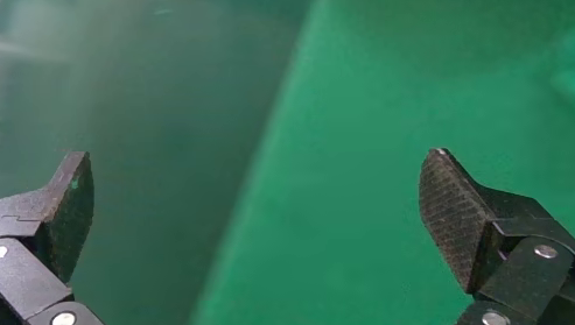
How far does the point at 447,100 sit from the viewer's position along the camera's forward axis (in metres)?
0.291

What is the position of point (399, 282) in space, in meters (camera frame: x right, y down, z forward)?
(0.063, 0.069, 0.307)

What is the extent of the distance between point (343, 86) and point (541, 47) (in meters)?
0.112

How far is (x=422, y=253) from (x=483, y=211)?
178 millimetres

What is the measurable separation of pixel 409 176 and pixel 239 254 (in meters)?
0.145

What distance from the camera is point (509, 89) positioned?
27.2cm

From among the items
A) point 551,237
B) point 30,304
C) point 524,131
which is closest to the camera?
point 30,304

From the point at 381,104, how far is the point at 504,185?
0.268 ft

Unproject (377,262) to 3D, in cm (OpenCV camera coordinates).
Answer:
(5.2, 6.0, 31.5)

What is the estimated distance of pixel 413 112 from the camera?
0.303m

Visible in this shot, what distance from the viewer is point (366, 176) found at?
32.0cm

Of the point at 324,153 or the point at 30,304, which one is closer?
the point at 30,304

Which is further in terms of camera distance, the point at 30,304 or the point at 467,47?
the point at 467,47

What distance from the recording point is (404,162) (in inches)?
12.03

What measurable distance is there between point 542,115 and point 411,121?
0.067 m

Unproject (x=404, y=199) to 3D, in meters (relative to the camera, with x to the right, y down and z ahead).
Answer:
(0.066, 0.021, 0.306)

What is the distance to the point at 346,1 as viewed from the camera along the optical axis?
1.076ft

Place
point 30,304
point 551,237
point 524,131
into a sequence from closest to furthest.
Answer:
1. point 30,304
2. point 551,237
3. point 524,131

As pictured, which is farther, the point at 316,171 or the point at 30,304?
the point at 316,171

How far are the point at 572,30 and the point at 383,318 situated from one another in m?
0.184

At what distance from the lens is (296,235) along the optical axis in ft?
1.149

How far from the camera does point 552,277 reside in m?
0.104

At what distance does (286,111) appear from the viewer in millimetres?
357
